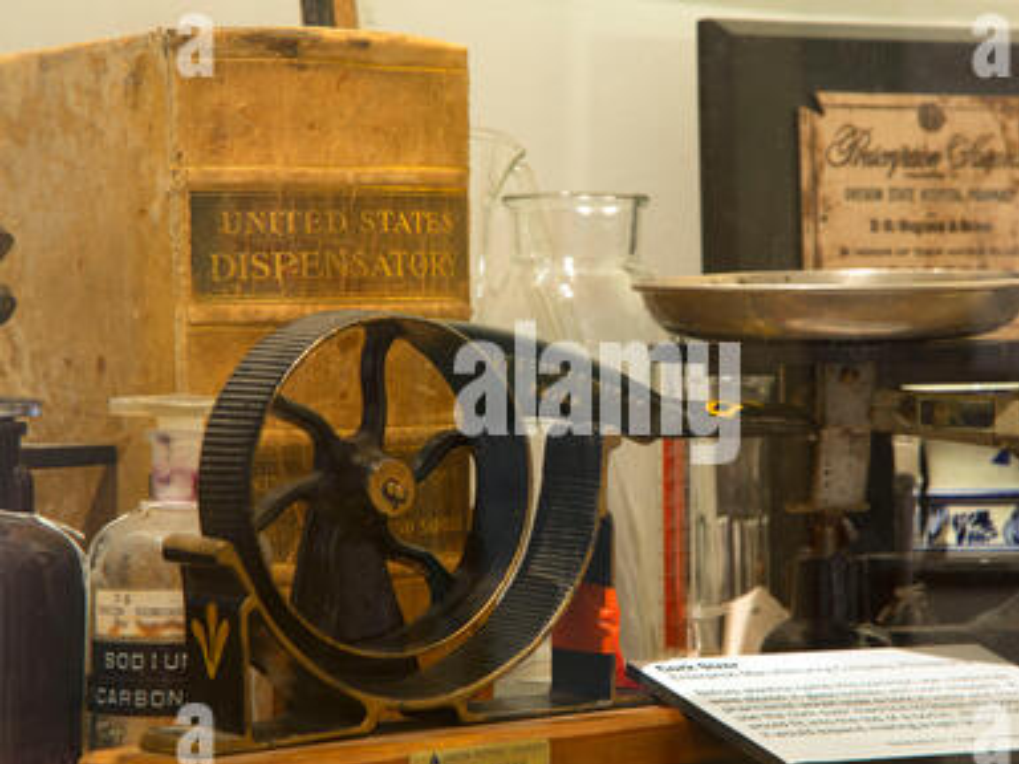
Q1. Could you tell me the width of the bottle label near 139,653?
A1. About 0.040 meters.

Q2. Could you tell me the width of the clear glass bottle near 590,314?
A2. About 0.068 meters.

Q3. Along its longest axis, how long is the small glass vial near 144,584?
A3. About 0.115 meters.

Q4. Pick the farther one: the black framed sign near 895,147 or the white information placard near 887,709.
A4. The black framed sign.

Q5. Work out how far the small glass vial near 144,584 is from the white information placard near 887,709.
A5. About 0.249 meters.

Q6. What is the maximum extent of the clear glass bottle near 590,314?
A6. About 0.179 meters.

